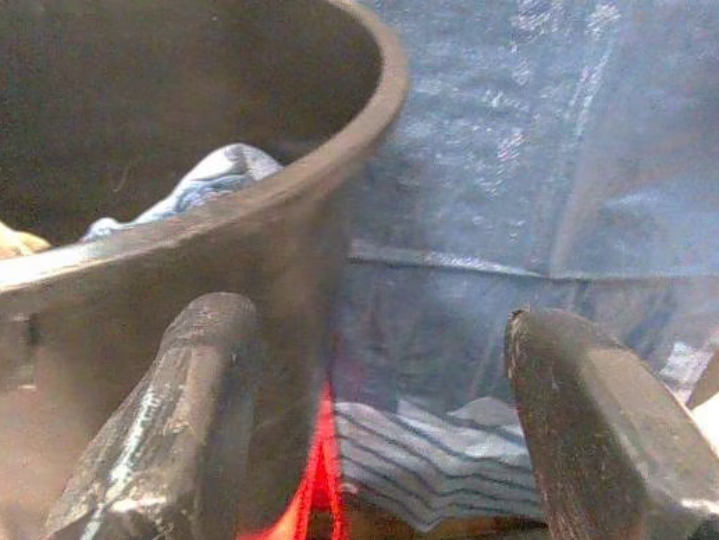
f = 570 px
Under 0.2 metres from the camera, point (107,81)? No
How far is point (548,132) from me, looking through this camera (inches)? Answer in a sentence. From the lens, point (548,132) is about 15.1 inches away.
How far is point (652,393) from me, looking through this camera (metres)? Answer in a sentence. Point (652,393) lies at roughly 0.068 metres from the camera.
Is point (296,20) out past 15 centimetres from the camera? Yes
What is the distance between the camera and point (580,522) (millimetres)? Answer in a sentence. Point (580,522) appears at a camera distance of 73 millimetres.
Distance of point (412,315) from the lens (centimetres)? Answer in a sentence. The camera sees point (412,315) at a depth of 48.7 centimetres.
